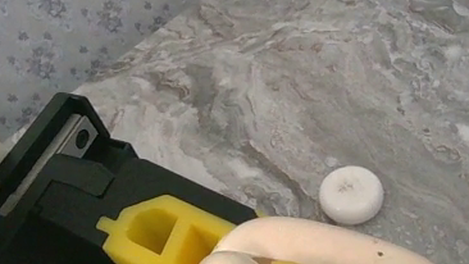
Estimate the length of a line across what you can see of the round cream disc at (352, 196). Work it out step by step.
Physical span ≈ 4.7 cm
Endpoints: (329, 173), (373, 217)
Span in the image = √((373 - 329)² + (217 - 173)²) = 62 px
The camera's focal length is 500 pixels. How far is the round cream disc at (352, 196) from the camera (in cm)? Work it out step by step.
Depth = focal length × physical span / span in the image = 500 × 4.7 / 62 = 37.9 cm
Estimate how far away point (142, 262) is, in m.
0.116
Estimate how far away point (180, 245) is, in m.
0.119
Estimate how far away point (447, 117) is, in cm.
43.3
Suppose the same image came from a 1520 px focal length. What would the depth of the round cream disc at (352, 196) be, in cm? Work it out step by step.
Depth = focal length × physical span / span in the image = 1520 × 4.7 / 62 = 115.2 cm
